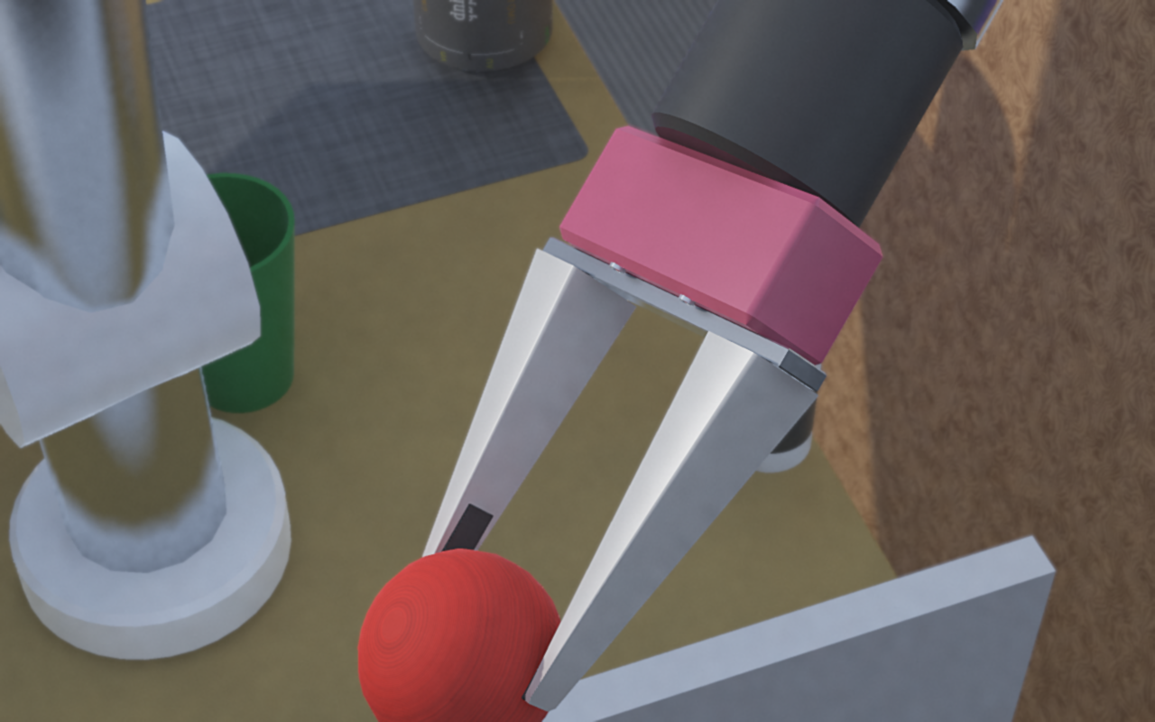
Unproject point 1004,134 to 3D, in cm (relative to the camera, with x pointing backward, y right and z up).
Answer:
(-133.4, 27.9, 14.8)

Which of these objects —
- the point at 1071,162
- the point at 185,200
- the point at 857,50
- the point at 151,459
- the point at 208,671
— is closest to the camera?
the point at 857,50

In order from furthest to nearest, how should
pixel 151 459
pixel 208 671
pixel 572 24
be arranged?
pixel 572 24 > pixel 208 671 > pixel 151 459

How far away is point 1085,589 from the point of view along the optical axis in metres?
1.398

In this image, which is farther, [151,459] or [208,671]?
[208,671]

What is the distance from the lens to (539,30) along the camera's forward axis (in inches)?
49.19

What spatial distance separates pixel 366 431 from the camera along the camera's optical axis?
41.90 inches

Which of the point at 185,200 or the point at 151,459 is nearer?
the point at 185,200

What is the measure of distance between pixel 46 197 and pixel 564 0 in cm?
167.4

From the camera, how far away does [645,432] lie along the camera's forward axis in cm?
106.4

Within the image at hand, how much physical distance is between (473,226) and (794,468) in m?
0.247

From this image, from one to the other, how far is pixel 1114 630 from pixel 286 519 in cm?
63.8

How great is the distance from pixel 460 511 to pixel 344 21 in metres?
0.725

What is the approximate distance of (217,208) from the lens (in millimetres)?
845

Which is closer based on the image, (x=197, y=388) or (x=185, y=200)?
(x=185, y=200)

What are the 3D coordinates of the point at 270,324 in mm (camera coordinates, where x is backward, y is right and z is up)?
(-1026, -155, 18)

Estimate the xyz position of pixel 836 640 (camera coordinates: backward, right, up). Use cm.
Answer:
(-83.4, 10.6, -11.4)

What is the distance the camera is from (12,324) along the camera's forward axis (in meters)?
0.811

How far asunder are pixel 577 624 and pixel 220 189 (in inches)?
20.69

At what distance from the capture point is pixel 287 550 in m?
1.001

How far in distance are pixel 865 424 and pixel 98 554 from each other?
88.3cm

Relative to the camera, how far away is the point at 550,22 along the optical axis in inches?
49.80

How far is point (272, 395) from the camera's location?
107.2cm
